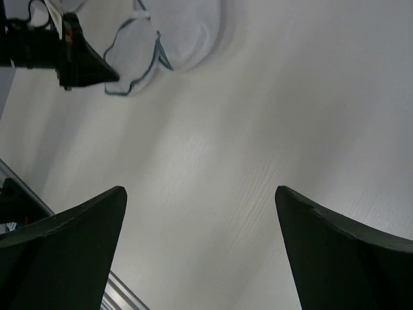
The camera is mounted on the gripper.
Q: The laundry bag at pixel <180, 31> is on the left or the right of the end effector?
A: left
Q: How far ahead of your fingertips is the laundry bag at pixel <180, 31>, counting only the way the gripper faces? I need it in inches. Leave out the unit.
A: 14.5
